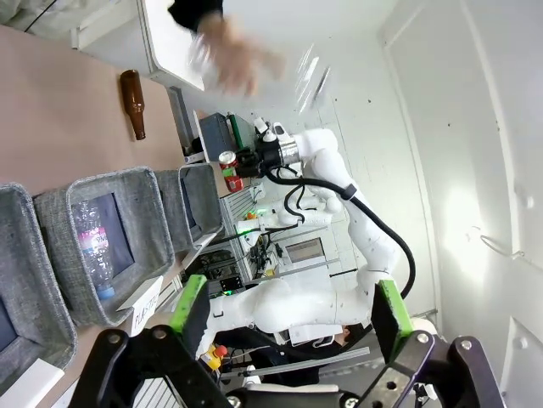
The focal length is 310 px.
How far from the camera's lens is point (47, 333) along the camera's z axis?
31.7 cm

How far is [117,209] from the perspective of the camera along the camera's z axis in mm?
610

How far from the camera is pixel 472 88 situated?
1817mm

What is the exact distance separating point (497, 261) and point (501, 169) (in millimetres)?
805

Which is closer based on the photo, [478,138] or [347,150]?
[478,138]

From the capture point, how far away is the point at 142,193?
62.7cm

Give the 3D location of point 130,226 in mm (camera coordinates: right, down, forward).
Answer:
(-295, 35, 630)

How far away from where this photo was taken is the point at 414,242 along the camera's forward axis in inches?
130.01

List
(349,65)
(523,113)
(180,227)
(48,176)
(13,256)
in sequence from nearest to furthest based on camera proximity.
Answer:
(13,256), (48,176), (180,227), (523,113), (349,65)

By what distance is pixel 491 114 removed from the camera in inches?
66.66

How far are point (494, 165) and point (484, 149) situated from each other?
0.517 feet

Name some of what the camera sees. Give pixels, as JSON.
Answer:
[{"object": "red can", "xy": [227, 168]}]

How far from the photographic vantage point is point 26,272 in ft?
0.983

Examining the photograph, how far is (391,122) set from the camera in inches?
122.12

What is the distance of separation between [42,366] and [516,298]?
282.5 centimetres

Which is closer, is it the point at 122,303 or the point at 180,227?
the point at 122,303

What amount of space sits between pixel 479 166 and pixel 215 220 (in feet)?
7.179

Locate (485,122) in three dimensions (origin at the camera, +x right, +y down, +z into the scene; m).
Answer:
(1.626, -0.647, 1.798)
